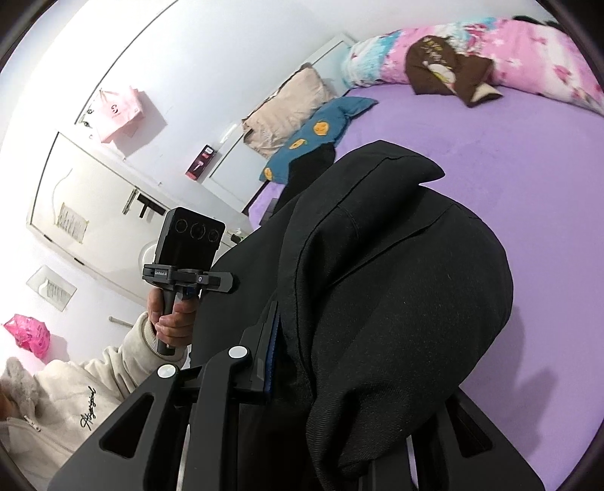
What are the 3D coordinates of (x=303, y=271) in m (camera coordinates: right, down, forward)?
(0.003, 0.008, 0.099)

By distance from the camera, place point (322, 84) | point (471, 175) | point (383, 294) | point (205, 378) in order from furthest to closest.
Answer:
point (322, 84), point (471, 175), point (383, 294), point (205, 378)

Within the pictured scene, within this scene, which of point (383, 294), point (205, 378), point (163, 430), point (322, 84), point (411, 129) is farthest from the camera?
point (322, 84)

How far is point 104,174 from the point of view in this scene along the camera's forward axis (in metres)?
1.089

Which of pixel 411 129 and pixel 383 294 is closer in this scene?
pixel 383 294

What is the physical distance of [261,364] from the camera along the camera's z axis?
0.078 meters

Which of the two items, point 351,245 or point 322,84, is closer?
point 351,245

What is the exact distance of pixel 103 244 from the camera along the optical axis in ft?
4.238

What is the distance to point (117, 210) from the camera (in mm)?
1242

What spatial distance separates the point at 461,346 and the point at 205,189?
1580mm

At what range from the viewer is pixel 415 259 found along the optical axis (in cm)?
9.2

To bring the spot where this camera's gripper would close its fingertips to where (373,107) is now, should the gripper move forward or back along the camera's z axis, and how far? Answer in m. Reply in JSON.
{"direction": "forward", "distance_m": 0.646}

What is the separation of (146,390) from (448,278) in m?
0.118

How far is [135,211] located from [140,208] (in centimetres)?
4.0

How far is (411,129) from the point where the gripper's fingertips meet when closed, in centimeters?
67.8

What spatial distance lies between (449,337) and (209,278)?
179 mm

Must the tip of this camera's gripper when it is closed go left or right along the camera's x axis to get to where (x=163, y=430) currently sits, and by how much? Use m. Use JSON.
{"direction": "left", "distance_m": 0.038}

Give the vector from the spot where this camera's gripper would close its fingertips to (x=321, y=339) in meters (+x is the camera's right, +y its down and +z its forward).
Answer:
(0.009, -0.001, -0.038)

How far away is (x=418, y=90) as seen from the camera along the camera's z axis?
60.2 centimetres

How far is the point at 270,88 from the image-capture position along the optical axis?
1.229m

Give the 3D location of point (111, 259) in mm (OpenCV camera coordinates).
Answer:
(-1413, 54, 1365)

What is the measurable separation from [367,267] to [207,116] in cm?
151.5

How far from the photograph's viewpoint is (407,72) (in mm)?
611

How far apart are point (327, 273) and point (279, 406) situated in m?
0.062

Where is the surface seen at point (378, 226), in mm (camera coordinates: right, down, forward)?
(39, -13, 107)

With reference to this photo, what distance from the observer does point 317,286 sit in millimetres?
101

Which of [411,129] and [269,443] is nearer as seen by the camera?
[269,443]
